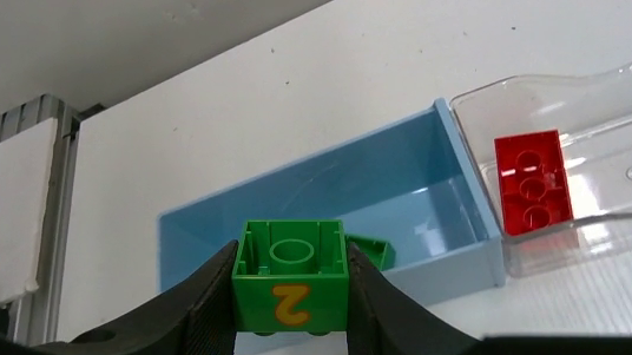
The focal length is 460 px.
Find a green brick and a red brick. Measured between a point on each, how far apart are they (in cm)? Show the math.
Green brick: at (289, 267), depth ≈ 12.8 cm
Red brick: at (531, 182), depth ≈ 23.6 cm
Difference in the image plane ≈ 12.2 cm
Depth difference = 23.6 − 12.8 = 10.8 cm
Total distance = √(difference in the image plane² + depth difference²) = √(12.2² + 10.8²) = 16.3 cm
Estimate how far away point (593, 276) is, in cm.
22.8
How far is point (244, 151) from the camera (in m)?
0.356
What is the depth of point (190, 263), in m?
0.269
